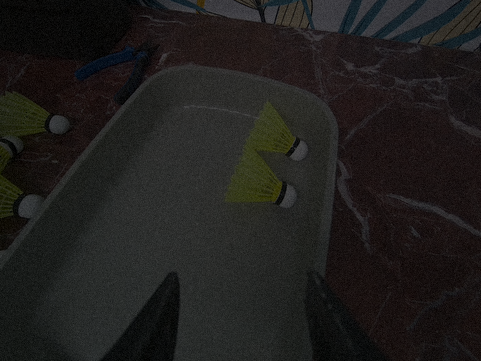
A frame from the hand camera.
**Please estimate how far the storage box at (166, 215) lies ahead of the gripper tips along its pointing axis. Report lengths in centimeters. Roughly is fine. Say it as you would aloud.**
Fifteen centimetres.

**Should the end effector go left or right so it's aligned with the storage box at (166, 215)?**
Left.

